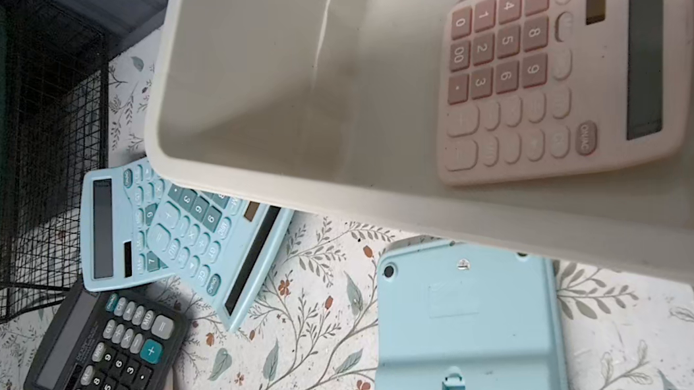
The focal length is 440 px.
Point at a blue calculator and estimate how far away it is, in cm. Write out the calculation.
Position in the image: (474, 368)
Endpoints: (378, 365), (567, 365)
Size in pixels = 567 - 378 = 189 px
True size ≈ 11.8 cm
Distance = focal length * true size / size in pixels = 440 * 11.8 / 189 = 27.5 cm
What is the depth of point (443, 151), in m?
0.297
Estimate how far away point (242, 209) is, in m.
0.372
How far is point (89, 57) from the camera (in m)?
0.565
